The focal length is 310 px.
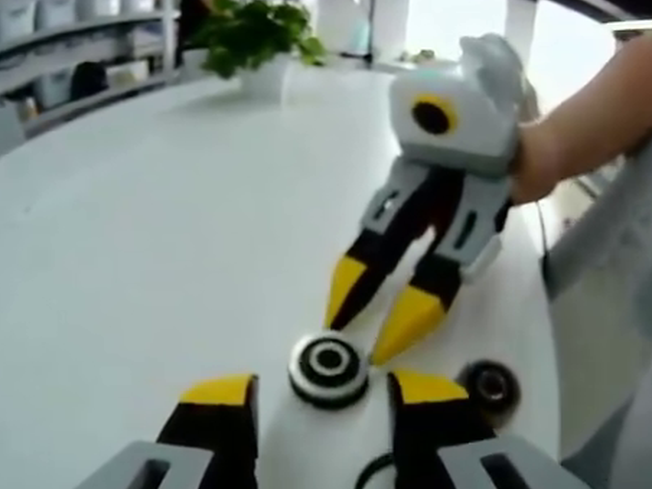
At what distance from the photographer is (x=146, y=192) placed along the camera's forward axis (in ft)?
1.028

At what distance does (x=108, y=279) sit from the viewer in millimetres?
200

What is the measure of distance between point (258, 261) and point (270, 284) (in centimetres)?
2.7

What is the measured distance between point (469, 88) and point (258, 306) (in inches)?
7.15

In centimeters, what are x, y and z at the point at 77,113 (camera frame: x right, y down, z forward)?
(-180.6, -93.7, 152.8)

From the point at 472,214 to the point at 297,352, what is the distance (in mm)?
121

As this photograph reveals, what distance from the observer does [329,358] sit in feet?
0.486

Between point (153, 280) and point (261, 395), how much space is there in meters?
0.125

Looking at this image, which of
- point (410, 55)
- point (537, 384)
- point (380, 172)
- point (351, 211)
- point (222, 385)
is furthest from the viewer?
point (410, 55)

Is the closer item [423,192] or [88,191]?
[423,192]

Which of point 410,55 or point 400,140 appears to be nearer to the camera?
point 400,140

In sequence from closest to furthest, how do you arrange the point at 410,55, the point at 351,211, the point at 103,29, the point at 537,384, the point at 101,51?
the point at 537,384 < the point at 351,211 < the point at 103,29 < the point at 101,51 < the point at 410,55

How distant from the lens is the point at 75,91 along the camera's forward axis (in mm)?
1326

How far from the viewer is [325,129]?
0.528 m

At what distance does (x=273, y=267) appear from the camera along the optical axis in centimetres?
23.0

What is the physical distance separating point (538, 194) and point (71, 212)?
47.9 centimetres

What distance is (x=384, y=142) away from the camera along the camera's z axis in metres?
0.488

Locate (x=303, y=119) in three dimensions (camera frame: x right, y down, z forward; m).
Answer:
(-0.044, -0.253, 0.582)

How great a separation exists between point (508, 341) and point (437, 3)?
17.260 feet

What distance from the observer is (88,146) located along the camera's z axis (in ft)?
1.522

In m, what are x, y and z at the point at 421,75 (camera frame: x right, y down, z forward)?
(0.052, -0.089, 0.140)

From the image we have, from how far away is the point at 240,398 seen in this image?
0.299 ft
